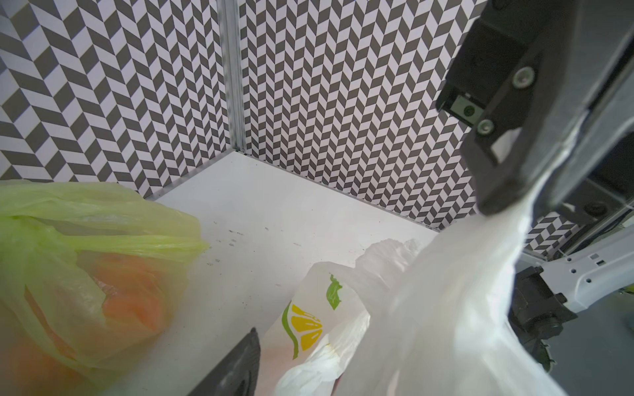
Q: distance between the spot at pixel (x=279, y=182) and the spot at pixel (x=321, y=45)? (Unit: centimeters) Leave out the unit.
32.4
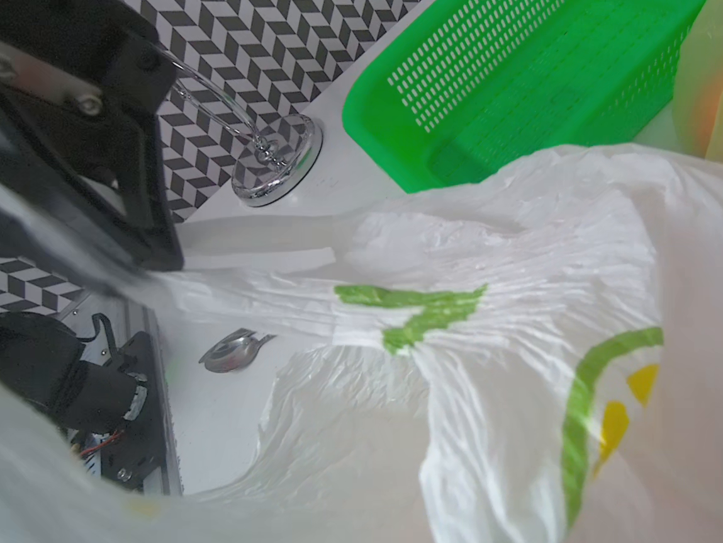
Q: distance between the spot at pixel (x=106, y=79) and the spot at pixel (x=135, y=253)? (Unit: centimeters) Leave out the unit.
7.5
